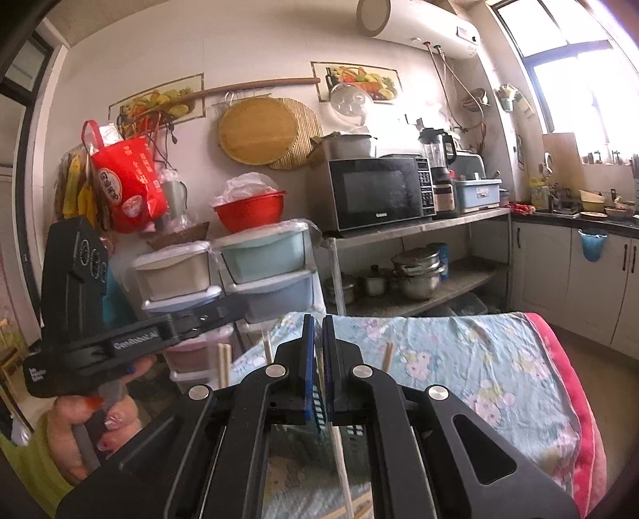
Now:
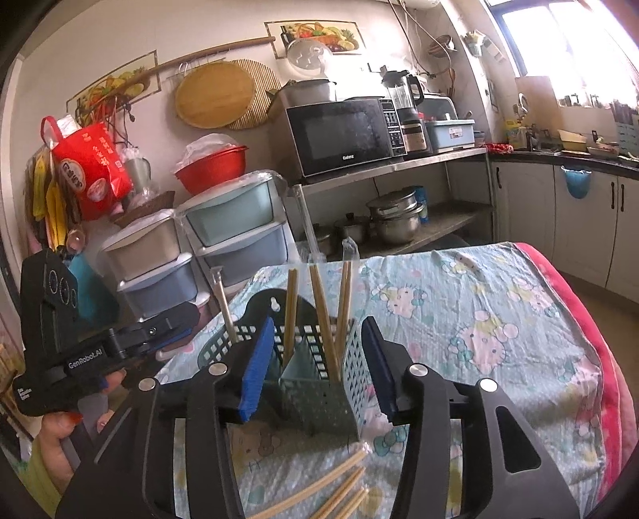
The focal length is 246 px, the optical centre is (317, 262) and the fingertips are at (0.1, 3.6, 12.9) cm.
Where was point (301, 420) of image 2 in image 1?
[328, 460]
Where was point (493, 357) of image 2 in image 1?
[490, 421]
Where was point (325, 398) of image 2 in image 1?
[352, 442]
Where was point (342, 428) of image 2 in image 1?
[361, 470]
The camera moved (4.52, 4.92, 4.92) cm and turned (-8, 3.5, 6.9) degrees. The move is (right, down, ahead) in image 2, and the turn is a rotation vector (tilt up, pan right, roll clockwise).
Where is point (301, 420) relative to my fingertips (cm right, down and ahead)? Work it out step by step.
Same point in image 1: (328, 460)
Lens distortion: too large to triangulate
Depth by eye ≈ 23.0 cm
Right of the camera ≈ -1.7 cm
Down from the camera ≈ 17.4 cm
From the fingertips = (right, down, depth) - fingertips = (-1.7, 17.4, 23.0) - (0.1, 3.6, 12.9) = (-1.8, 13.8, 10.1) cm
Is that point where the fingertips would close? no
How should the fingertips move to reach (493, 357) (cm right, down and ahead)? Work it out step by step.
Same point in image 1: (490, 421)
Lens distortion: too large to triangulate
Depth by eye ≈ 24.1 cm
Right of the camera ≈ 23.0 cm
Down from the camera ≈ 12.4 cm
From the fingertips = (right, down, depth) - fingertips = (23.0, 12.4, 24.1) - (0.1, 3.6, 12.9) = (22.9, 8.8, 11.2) cm
Is that point where the fingertips would close? no
